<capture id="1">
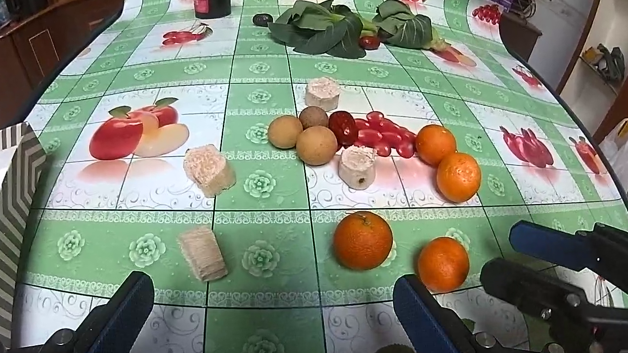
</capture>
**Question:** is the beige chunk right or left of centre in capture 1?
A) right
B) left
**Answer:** B)

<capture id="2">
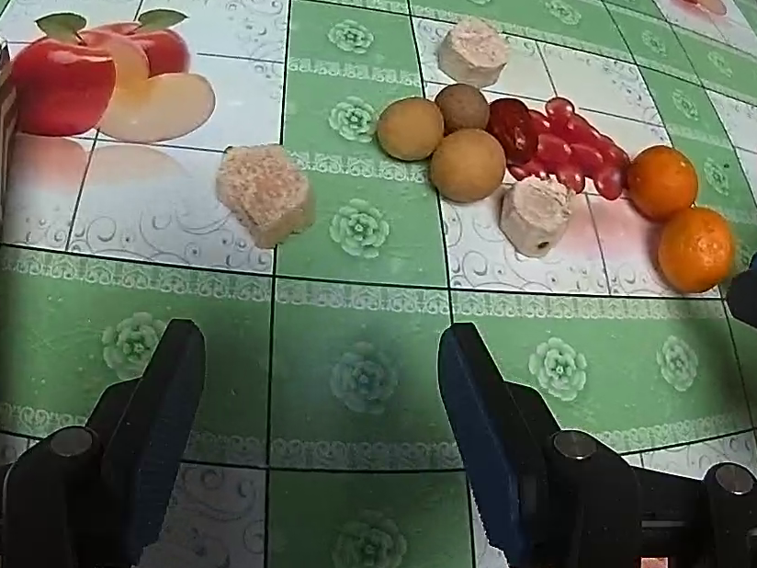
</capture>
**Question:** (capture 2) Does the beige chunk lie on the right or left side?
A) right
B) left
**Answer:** B)

